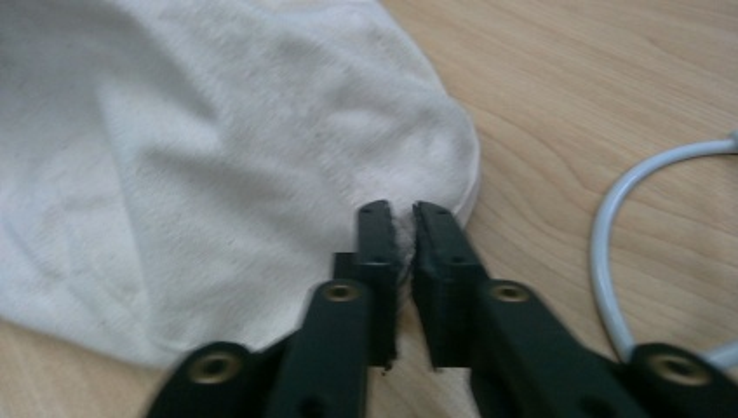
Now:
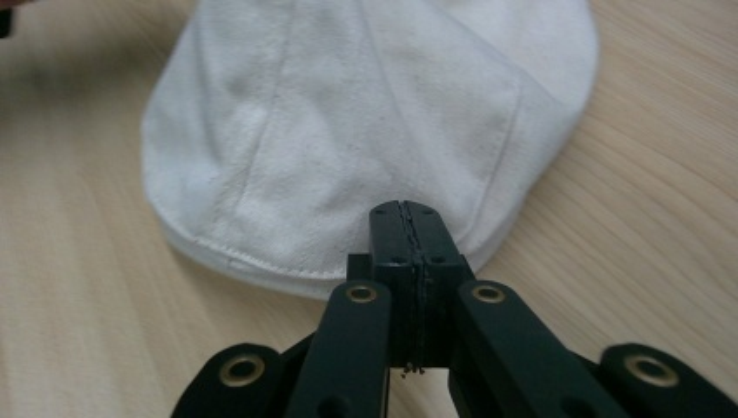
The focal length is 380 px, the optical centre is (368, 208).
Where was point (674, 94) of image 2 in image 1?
[497, 55]
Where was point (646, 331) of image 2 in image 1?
hidden
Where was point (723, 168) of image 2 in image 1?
[532, 114]
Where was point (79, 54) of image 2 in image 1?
out of view
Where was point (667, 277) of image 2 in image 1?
[479, 217]
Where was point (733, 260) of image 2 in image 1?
[534, 192]
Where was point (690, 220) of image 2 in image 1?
[502, 164]
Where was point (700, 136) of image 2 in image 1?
[516, 89]
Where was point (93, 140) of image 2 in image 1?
out of view
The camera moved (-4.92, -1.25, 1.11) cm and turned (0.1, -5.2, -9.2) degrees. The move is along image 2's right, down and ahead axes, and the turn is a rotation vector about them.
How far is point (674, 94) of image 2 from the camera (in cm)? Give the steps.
Same point in image 1: (497, 55)
Lens distortion: small
Without the rotation = (497, 55) rotated by (-0.1, 5.2, 9.2) degrees = (561, 76)
Shift in x = 561 - 674 = -113 px
Pixels from centre = 561 - 368 = 193 px
Depth = (focal length * move right - pixels from centre * move ahead) / shift = (380 * (-4.92) - 193 * 1.11) / (-113) = (-1869.6 - 214.23) / (-113) = -2083.83 / (-113) = 18.4 cm
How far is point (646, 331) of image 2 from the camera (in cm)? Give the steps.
Same point in image 1: hidden, so can't triangulate
Estimated depth: about 12.1 cm
